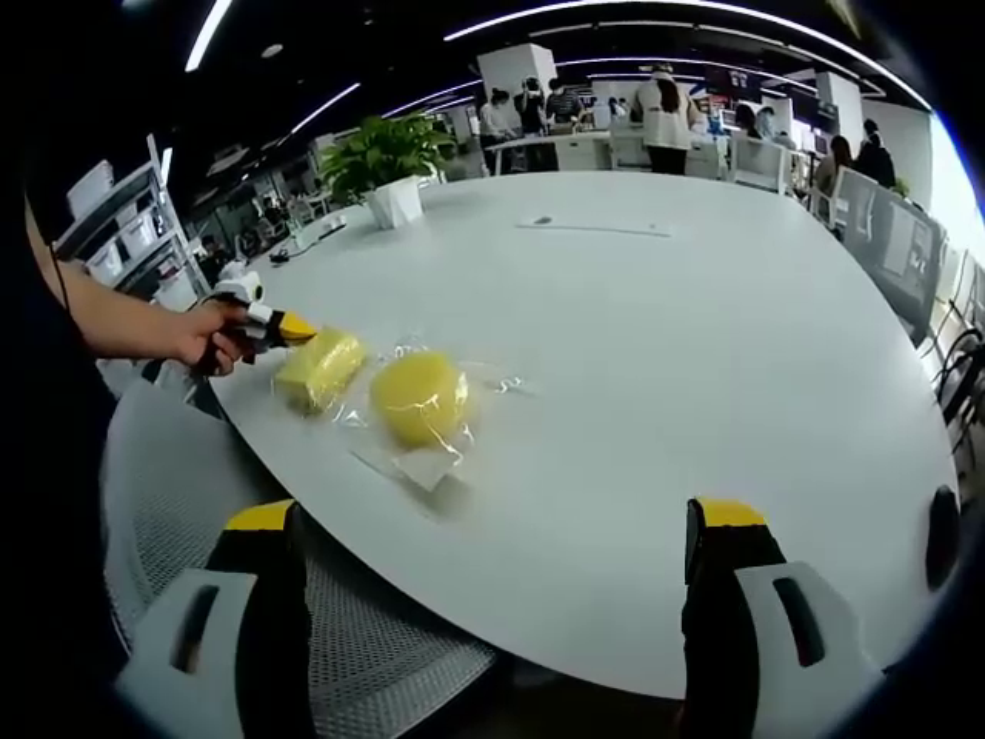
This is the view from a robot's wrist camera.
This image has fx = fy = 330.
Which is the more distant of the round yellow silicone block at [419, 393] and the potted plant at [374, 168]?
The potted plant is further.
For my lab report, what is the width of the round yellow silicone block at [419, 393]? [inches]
Somewhere near 2.8in.
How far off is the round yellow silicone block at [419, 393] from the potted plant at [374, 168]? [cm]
~69.1cm
